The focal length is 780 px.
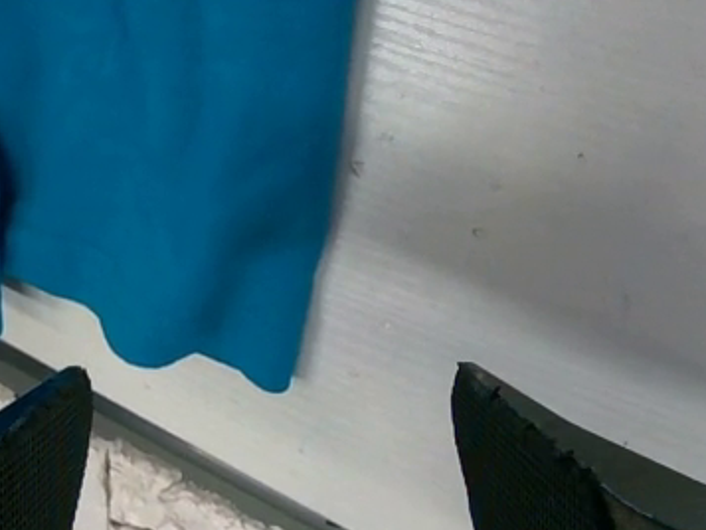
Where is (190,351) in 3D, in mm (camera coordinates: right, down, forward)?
(-45, 24, 212)

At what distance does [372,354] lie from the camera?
20.1 centimetres

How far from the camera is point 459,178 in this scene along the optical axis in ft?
0.56

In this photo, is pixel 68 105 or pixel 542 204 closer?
pixel 542 204

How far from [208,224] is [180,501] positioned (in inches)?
4.42

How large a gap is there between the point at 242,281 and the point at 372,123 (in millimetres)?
56

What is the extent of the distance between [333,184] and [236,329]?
0.05 metres

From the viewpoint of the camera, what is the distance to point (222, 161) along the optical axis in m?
0.18

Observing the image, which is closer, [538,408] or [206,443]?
[538,408]

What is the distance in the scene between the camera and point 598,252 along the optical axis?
0.535ft

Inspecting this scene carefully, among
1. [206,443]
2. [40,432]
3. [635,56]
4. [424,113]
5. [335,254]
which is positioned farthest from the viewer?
[206,443]

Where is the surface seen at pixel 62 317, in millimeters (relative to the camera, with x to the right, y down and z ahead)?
(-99, 18, 256)

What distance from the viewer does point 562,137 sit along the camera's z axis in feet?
0.51

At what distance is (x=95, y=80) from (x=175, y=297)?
60mm

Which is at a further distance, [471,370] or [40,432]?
[471,370]

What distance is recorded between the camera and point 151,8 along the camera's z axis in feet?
0.58

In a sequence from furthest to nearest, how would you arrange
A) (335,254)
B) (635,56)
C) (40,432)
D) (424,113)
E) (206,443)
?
(206,443), (335,254), (424,113), (635,56), (40,432)

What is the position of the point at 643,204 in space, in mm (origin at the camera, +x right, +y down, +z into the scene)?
(56, -12, 155)

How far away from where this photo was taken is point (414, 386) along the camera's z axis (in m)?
0.20

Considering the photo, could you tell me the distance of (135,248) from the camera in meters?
0.21

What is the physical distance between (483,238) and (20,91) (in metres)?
0.13

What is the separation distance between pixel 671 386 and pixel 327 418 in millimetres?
91

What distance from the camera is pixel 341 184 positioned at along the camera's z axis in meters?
0.18
